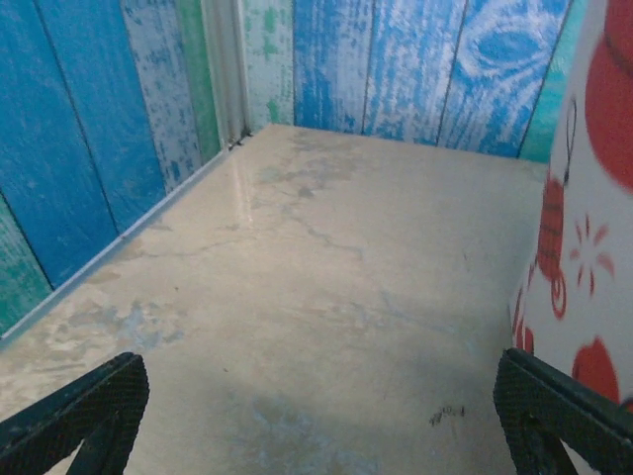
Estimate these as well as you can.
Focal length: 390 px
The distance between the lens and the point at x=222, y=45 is 18.4 in.
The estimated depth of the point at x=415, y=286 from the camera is 10.9 in.
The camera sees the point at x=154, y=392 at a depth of 8.3 in.
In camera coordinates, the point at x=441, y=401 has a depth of 8.2 in.
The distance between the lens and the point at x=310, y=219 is 13.5 in.
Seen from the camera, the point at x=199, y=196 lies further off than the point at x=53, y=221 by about 2.1 in.
